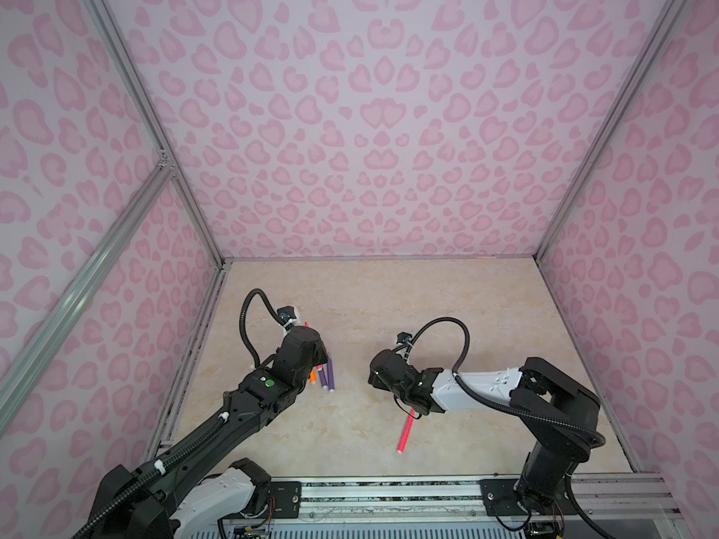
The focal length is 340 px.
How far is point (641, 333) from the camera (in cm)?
84.0
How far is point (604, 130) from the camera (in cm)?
89.4
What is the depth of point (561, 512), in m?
0.730
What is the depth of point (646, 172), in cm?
80.9
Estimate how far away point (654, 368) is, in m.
0.800
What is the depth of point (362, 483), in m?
0.779
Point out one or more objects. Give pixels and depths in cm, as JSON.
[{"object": "aluminium base rail", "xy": [440, 500], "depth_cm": 75.7}, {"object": "diagonal aluminium frame bar", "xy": [117, 237], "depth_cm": 72.9}]
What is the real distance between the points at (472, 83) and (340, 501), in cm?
104.4
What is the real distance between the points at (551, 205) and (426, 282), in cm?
47.3
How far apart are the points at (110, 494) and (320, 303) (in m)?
0.751
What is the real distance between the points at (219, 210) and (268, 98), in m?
0.413
